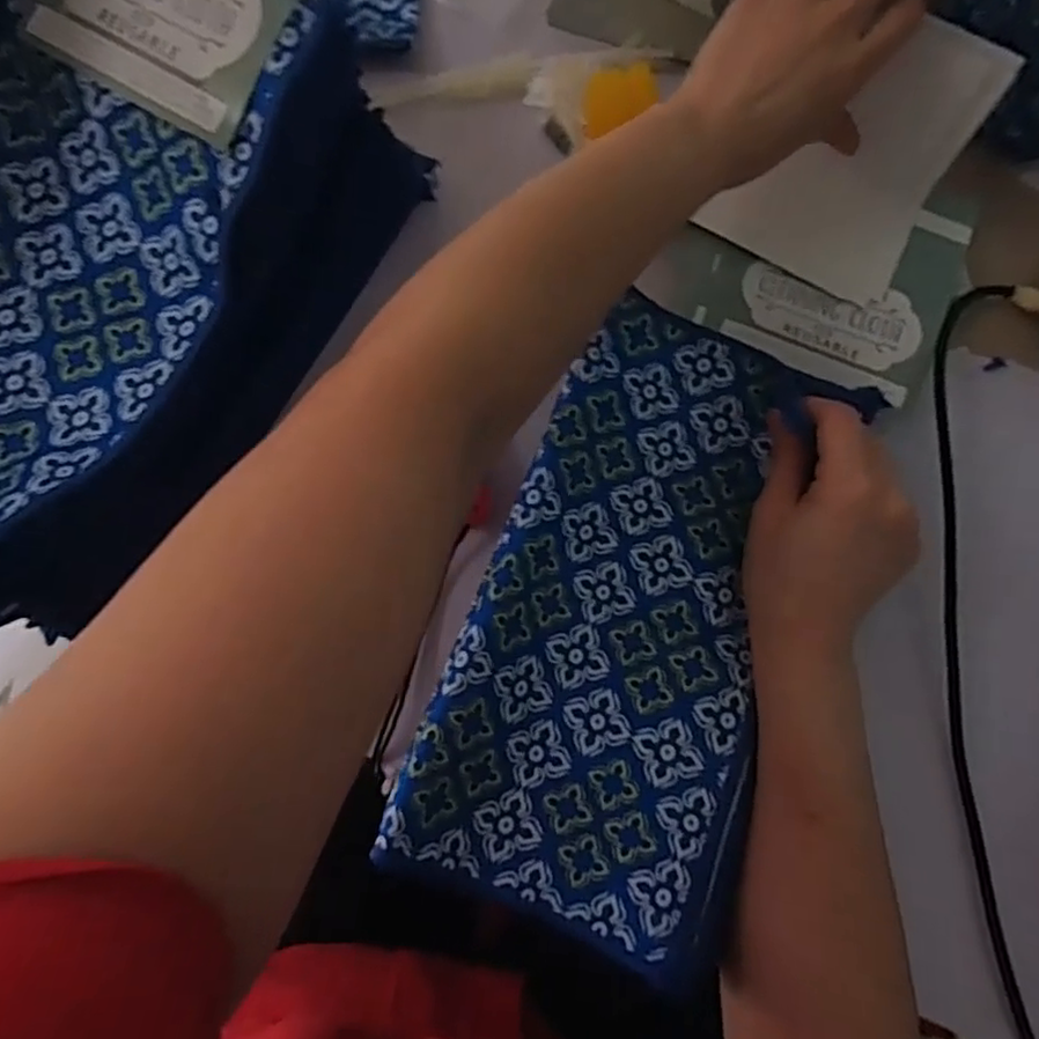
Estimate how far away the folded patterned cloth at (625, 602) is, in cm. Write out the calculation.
Edges: (768, 355), (535, 921)
Real size ~ 28.3 cm
Size in the image = sqrt((768 - 535)**2 + (921 - 355)**2) = 612 px
Focal length ~ 740 px
Depth = focal length * real size / size in the image = 740 * 28.3 / 612 = 34.2 cm
